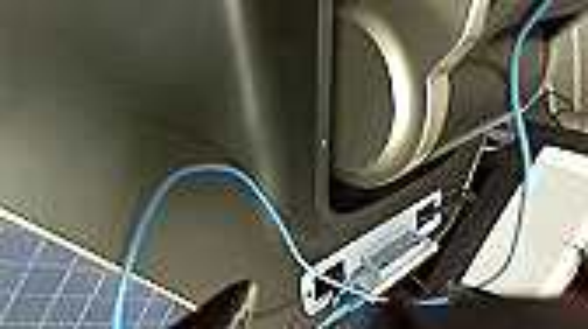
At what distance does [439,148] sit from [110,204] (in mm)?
190

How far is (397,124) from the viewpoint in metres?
0.168

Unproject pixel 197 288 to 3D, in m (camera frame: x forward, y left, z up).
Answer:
(0.219, 0.064, -0.081)

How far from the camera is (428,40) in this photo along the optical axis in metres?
0.146

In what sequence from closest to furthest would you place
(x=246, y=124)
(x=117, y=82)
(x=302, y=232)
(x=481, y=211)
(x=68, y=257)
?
(x=117, y=82) → (x=246, y=124) → (x=302, y=232) → (x=68, y=257) → (x=481, y=211)

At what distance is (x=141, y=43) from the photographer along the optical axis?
15.7cm

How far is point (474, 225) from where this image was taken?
1.060 metres

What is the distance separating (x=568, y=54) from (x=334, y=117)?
62.18 inches

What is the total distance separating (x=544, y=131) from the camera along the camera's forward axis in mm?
1022

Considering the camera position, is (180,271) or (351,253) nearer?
(180,271)

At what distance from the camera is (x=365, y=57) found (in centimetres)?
16.9

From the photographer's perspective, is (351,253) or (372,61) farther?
(351,253)

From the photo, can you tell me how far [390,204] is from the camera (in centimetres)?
32.9

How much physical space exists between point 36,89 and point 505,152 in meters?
1.259

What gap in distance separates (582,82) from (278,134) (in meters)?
1.762

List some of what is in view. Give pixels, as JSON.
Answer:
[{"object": "blue cable", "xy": [197, 169]}]

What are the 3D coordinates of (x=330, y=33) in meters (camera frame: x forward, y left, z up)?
(0.172, -0.023, 0.077)

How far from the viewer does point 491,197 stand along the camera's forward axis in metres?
1.050
